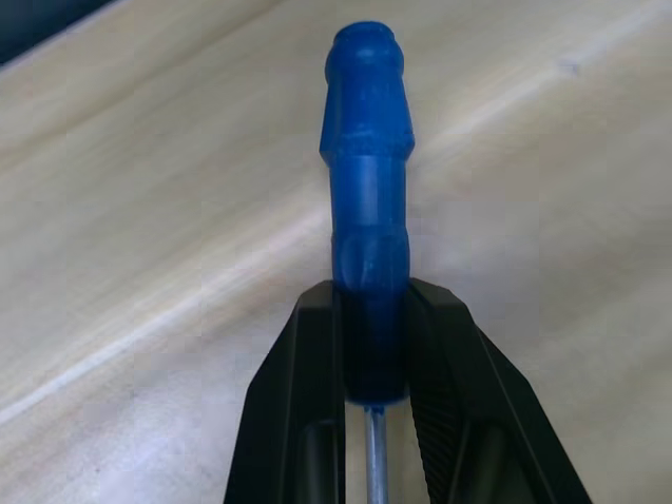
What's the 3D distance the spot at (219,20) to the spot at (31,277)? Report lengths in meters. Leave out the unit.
0.093
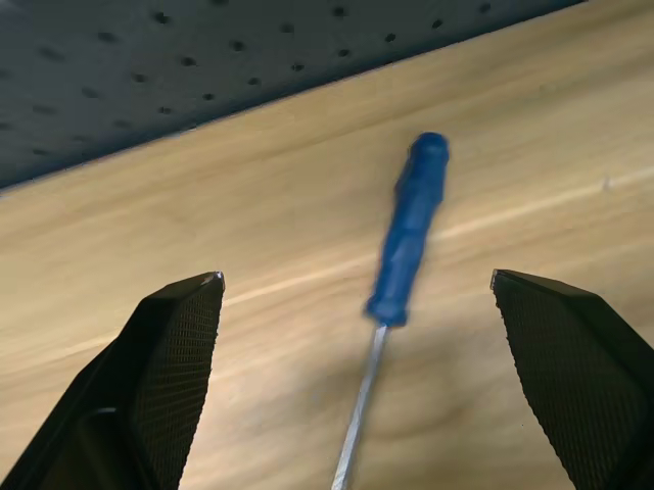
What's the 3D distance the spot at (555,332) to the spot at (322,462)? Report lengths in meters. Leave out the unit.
0.116
